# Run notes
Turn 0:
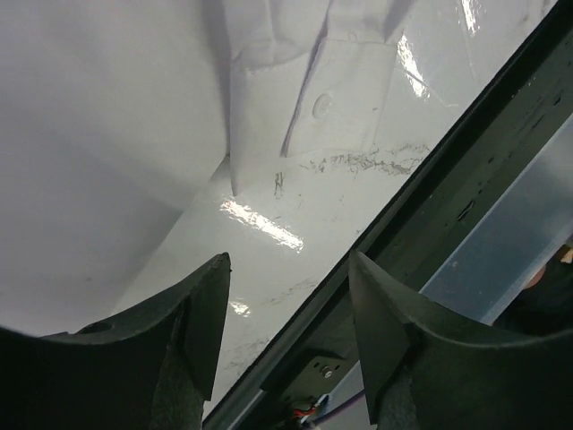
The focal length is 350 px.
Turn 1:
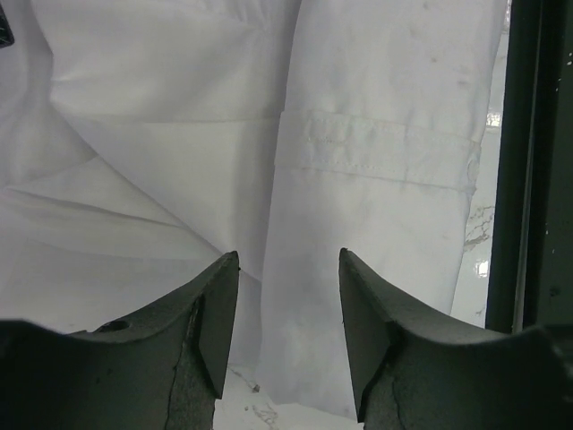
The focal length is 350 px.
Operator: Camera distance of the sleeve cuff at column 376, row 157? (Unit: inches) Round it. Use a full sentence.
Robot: The range from the camera to the sleeve cuff at column 376, row 157 is 7 in.
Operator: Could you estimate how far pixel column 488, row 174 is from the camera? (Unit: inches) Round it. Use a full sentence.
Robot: Pixel column 488, row 174 has a depth from the camera of 9 in.
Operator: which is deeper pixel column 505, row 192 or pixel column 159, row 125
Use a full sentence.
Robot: Comparing how far pixel column 505, row 192 and pixel column 159, row 125 are from the camera, the farther is pixel column 505, row 192.
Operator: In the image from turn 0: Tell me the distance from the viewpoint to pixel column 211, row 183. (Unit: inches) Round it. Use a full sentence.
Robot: The distance between the lens and pixel column 211, row 183 is 6 in.
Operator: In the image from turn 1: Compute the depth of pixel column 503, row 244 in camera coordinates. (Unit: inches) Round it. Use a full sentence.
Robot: From the lens, pixel column 503, row 244 is about 10 in away.
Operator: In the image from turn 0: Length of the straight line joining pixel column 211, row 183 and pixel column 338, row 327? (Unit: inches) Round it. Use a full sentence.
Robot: From pixel column 211, row 183 to pixel column 338, row 327 it is 8 in.
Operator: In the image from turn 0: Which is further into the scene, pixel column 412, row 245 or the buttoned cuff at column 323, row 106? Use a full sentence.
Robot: Between pixel column 412, row 245 and the buttoned cuff at column 323, row 106, the greater distance from the camera belongs to pixel column 412, row 245.
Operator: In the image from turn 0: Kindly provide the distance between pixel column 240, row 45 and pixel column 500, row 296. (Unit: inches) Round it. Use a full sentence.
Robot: The actual distance between pixel column 240, row 45 and pixel column 500, row 296 is close to 25 in.
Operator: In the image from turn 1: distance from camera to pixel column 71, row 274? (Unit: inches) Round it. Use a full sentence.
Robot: The distance between the lens and pixel column 71, row 274 is 8 in.
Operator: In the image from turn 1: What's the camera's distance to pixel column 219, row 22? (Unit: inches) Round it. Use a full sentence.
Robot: Seen from the camera, pixel column 219, row 22 lies at a depth of 8 in.
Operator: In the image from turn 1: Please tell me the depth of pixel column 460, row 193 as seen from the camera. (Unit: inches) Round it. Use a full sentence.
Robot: Pixel column 460, row 193 lies at roughly 7 in from the camera.
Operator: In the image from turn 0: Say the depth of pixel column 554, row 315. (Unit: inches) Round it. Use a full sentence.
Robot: The picture puts pixel column 554, row 315 at a depth of 32 in.
